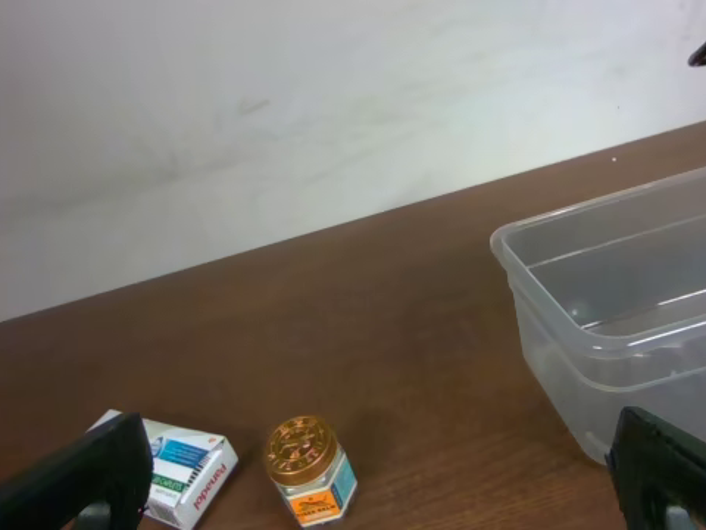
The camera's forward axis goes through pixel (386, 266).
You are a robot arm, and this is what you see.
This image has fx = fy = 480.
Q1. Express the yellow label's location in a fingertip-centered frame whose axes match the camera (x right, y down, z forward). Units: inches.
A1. -1.5, 3.9, 6.6

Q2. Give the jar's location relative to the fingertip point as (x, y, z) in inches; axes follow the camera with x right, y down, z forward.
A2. -1.6, 2.7, 6.2

